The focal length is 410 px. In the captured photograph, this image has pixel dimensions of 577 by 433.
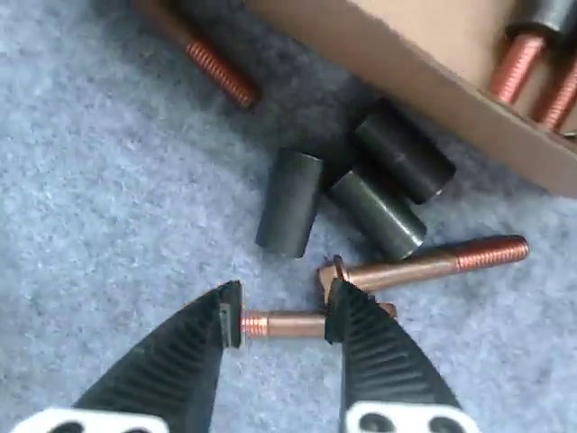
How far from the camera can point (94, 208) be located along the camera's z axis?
0.151 m

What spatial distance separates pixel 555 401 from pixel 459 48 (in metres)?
0.137

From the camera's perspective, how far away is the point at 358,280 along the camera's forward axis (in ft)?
0.460

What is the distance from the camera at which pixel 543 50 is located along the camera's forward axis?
0.428 feet

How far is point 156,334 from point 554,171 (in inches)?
4.40

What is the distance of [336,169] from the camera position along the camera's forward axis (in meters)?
0.145

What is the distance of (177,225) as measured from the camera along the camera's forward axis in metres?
0.151

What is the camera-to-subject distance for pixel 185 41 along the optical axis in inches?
5.45

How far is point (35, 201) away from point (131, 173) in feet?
0.122

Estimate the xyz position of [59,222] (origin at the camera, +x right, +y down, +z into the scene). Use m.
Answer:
(-0.082, 0.005, 0.152)

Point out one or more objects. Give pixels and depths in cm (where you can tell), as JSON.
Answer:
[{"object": "bolt", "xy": [271, 323], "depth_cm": 14.6}, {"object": "carpet", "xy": [100, 189], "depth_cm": 15.0}, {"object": "cardboard box", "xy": [424, 68]}]

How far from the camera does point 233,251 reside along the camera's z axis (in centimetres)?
15.1

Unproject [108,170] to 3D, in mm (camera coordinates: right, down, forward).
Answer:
(-63, -14, 149)

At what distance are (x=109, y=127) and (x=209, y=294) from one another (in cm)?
7.5

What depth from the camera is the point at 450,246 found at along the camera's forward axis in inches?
5.81

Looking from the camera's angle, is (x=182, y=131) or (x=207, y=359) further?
(x=182, y=131)

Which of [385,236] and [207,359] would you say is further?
[385,236]

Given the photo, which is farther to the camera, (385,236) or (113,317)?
(113,317)
